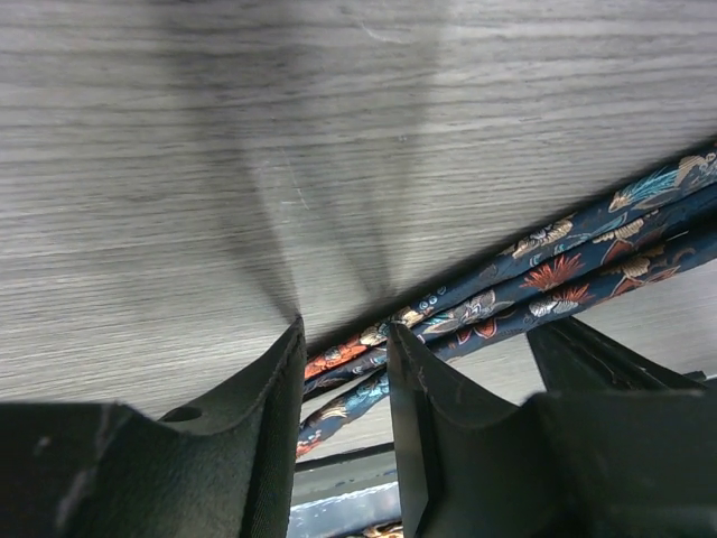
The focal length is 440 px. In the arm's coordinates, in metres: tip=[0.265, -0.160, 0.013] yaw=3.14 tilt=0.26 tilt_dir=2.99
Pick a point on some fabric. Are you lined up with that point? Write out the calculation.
Fabric: pixel (692, 173)
Spot straight below the gripper: (346, 314)
Offset right in the image ~ 0.103 m
Offset up in the image ~ 0.047 m
Image right, in the arm's axes = (cos(yaw), sin(yaw)) = (cos(3.14), sin(3.14)) = (-1.000, 0.002)
Image up, in the arm's axes = (-sin(yaw), cos(yaw)) = (-0.002, -1.000)
Move = offset right * image right + offset up * image up = 0.103 * (-1.000, 0.002) + 0.047 * (-0.002, -1.000) = (-0.103, -0.047) m
New position = tip + move = (0.265, -0.160) + (-0.103, -0.047) = (0.162, -0.207) m
Length of the move = sqrt((-0.103)**2 + (-0.047)**2) = 0.113 m
Lined up (within 0.02 m)? 0.113 >= 0.02, so no
